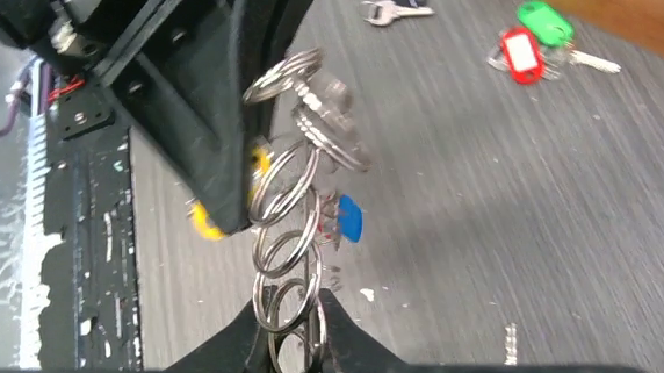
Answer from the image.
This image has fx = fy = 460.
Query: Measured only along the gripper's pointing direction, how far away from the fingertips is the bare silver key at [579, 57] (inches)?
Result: That'd be 9.0 in.
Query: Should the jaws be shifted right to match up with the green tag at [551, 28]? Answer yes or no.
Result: Yes.
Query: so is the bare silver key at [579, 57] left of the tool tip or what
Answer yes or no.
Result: No.
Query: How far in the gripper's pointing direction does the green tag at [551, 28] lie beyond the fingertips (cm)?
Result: About 25.4 cm along the axis.
